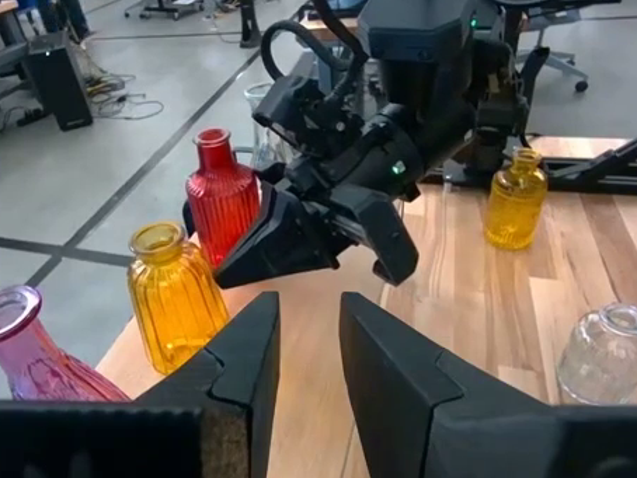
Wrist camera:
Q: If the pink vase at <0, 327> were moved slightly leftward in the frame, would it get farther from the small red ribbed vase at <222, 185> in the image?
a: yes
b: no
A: a
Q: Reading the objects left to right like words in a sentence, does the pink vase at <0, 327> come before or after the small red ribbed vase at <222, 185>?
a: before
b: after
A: a
